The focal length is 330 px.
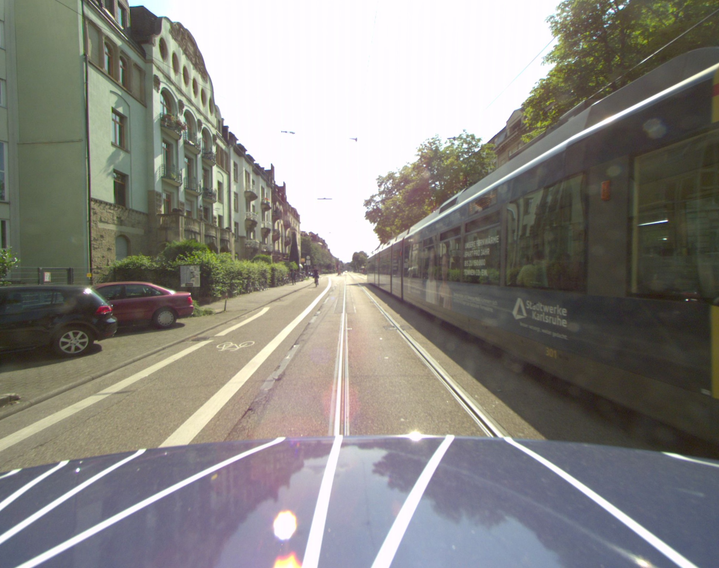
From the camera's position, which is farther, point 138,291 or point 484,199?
point 138,291

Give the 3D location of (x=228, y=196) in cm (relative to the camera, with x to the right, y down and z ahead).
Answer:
(-1430, -945, 3417)

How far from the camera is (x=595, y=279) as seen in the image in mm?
3727

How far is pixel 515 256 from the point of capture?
468cm

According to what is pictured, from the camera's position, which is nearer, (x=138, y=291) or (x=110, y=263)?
(x=138, y=291)

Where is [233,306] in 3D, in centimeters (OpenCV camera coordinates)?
(-612, 109, 1540)

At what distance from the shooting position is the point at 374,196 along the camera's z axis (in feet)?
148

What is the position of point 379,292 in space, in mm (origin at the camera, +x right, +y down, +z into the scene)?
(1358, 555, 24205)

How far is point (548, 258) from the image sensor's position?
8.14 metres

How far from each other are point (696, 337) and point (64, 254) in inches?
823

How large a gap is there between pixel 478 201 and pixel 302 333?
546 cm

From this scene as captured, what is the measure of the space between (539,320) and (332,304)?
1261 centimetres

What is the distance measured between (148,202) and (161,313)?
46.9ft

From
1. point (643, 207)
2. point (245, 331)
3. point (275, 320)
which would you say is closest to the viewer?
point (643, 207)

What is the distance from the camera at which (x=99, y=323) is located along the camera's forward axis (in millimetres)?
6511

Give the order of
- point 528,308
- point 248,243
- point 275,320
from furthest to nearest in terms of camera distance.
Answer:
point 248,243 → point 275,320 → point 528,308

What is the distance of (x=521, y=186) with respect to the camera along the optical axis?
453 cm

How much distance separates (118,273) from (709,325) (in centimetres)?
1938

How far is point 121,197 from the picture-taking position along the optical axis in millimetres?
18350

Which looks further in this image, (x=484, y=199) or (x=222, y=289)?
(x=222, y=289)

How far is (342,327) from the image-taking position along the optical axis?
32.6 ft

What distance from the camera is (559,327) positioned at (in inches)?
147

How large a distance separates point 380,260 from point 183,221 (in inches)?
530
